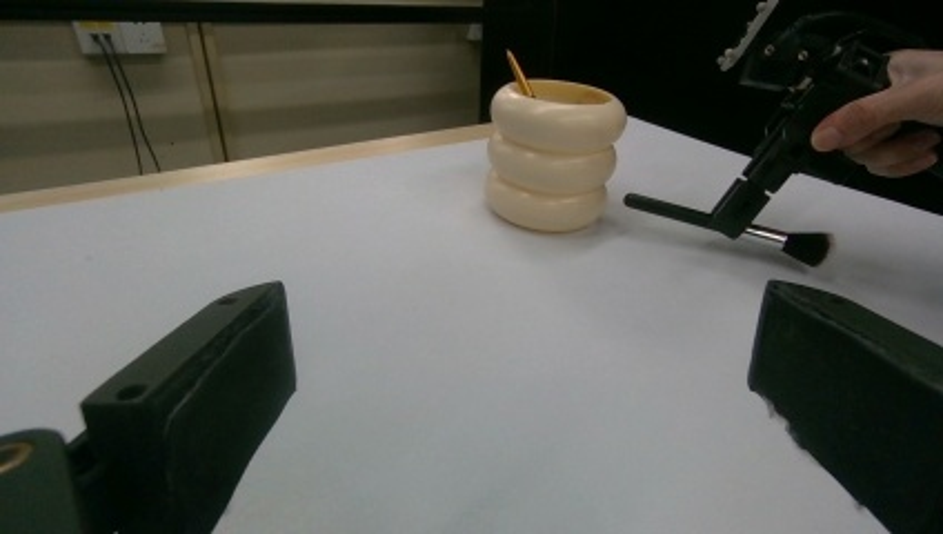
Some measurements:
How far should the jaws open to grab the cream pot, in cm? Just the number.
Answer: 9.8
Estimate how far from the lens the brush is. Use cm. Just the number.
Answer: 34.0
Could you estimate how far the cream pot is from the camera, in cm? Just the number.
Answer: 34.5
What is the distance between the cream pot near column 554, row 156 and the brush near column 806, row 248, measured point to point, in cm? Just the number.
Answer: 19.0
